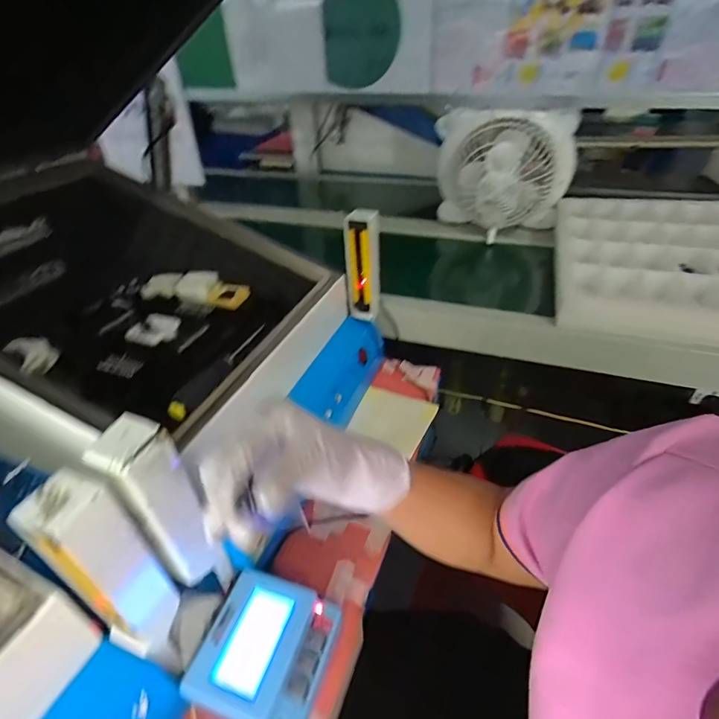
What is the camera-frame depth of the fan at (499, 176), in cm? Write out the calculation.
Edges: (436, 171), (575, 171)
Actual span parallel to the image plane ≈ 27.3 cm
Span in pixels = 575 - 436 = 139 px
Focal length ≈ 430 px
Distance from the camera = focal length × actual span / span in pixels = 430 × 27.3 / 139 = 84.5 cm
